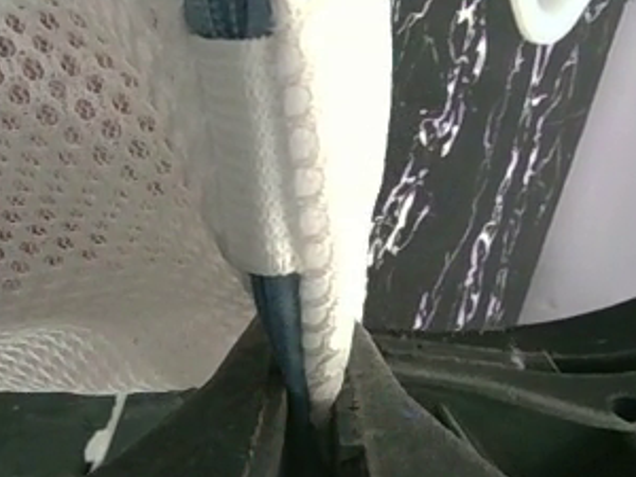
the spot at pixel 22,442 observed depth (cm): 37
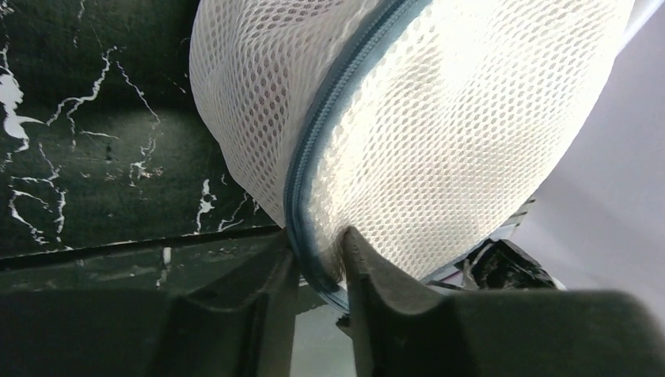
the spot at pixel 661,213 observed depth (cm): 53
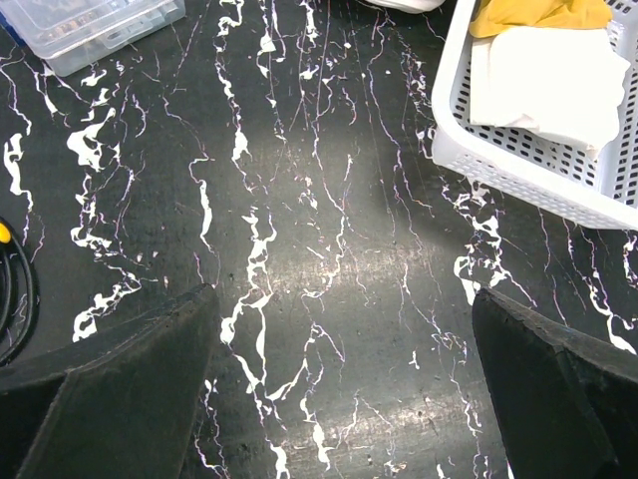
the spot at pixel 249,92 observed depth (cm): 41
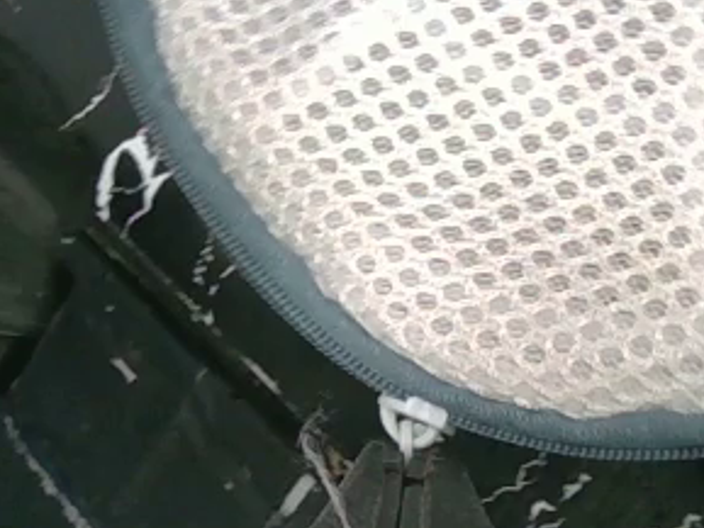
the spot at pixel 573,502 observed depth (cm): 24
